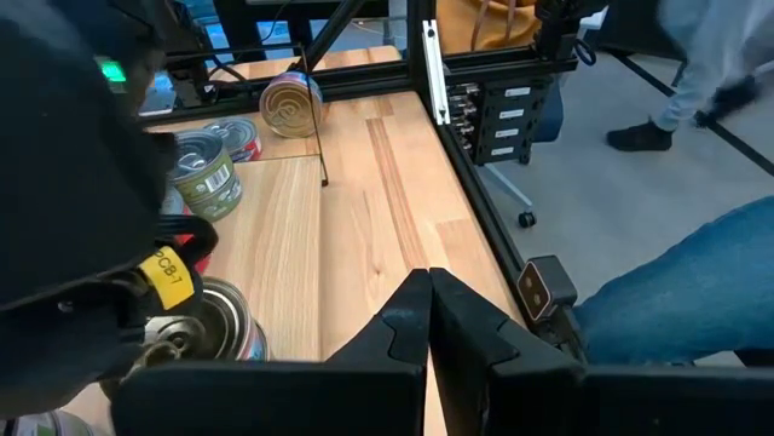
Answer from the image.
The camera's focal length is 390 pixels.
How wide is the tin at (x=288, y=113) where the fingers would close on it? Roughly is fine. Tell me briefly.
It measures about 9 centimeters.
What's the range from the camera to the tin at (x=288, y=113)? Roughly is fine. Tell me briefly.
It's 55 centimeters away.
